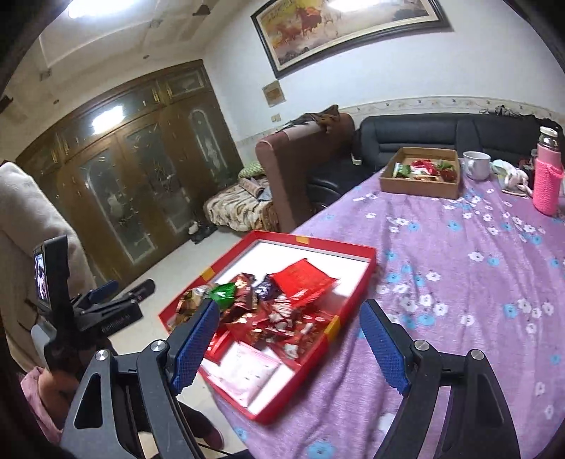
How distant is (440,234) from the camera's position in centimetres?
31.0

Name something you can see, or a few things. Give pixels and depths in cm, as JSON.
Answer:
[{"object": "red tray", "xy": [360, 284], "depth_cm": 25.3}, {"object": "snack packet", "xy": [304, 281], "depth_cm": 25.8}]

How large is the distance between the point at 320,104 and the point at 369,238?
2.053 m

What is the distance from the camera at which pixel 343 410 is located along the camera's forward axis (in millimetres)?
153

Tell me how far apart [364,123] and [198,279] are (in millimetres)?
1732

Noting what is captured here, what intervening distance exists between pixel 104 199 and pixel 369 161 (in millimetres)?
3035

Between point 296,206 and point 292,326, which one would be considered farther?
point 296,206

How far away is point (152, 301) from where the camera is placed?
6.083 feet

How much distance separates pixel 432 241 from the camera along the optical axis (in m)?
0.306

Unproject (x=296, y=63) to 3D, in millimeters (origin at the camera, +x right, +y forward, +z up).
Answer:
(80, 1670, 1860)

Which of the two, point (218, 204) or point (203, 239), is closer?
point (218, 204)

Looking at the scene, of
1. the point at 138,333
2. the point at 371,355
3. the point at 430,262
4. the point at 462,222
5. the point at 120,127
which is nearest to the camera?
the point at 371,355

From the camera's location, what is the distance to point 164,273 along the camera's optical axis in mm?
2282

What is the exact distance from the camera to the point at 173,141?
8.213 ft

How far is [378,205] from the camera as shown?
17.49 inches

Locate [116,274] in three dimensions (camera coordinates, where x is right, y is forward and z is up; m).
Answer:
(-2.343, 2.251, -0.419)

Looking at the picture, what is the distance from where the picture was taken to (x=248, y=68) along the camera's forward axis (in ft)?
6.823

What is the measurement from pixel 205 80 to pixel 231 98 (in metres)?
0.625
